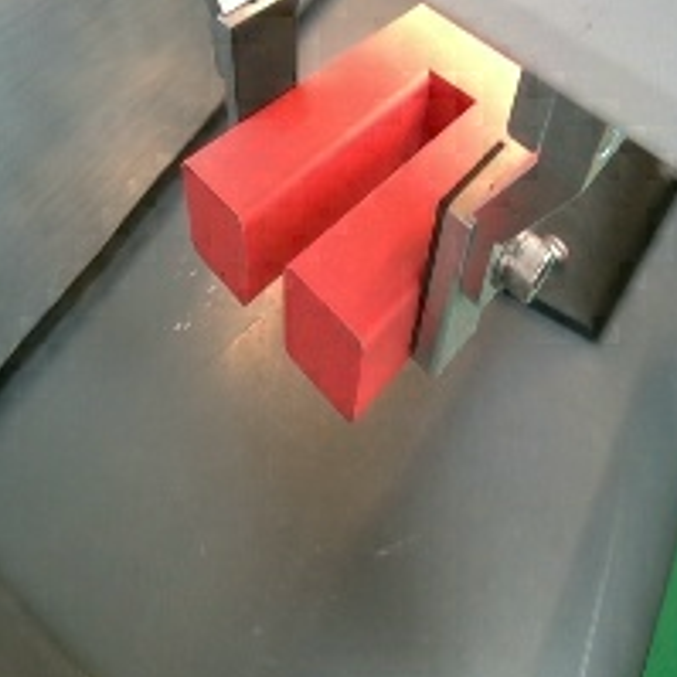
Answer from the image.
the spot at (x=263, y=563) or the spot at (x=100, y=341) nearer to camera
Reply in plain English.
Going with the spot at (x=263, y=563).
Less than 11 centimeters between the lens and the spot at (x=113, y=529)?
nope
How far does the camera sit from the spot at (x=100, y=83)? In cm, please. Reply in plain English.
Close to 26.5 centimeters.
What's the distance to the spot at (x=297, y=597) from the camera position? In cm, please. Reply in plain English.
I'd estimate 19.9 centimeters.
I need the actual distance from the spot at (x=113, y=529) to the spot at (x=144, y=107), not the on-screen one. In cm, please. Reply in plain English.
It's about 16.7 centimeters.
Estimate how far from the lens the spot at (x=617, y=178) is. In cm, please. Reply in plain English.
The depth is 29.1 centimeters.
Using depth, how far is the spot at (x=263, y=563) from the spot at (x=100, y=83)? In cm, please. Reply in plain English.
Close to 19.7 centimeters.
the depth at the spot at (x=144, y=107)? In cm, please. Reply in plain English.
It's about 27.9 centimeters away.
